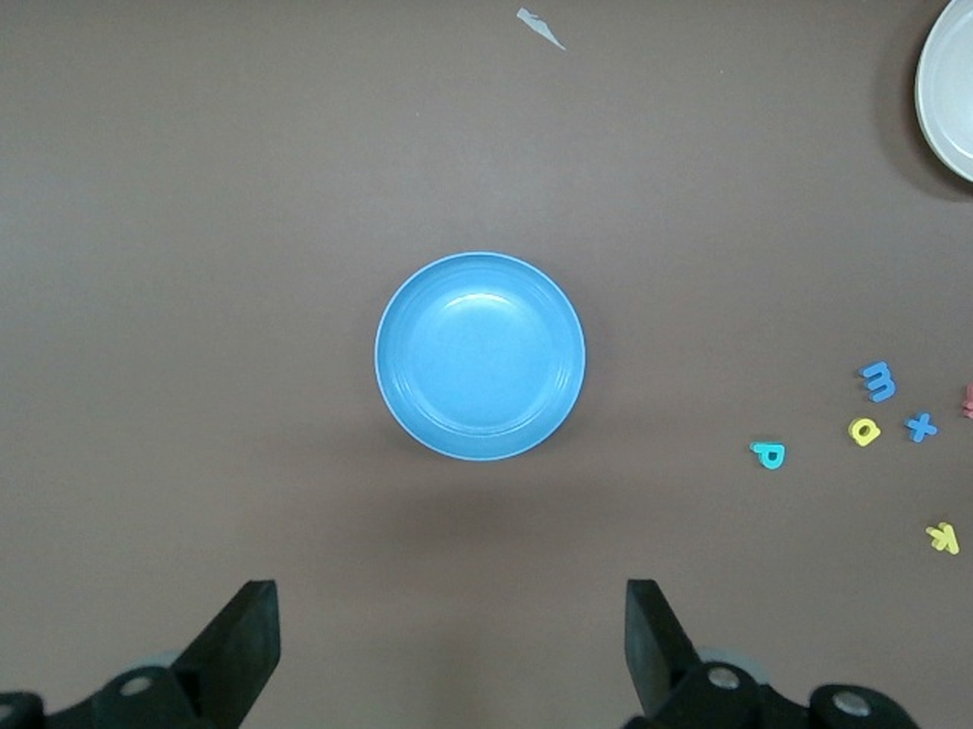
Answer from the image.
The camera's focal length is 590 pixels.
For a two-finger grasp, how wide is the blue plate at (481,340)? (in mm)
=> Around 195 mm across.
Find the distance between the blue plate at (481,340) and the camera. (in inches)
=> It's about 22.3 in away.
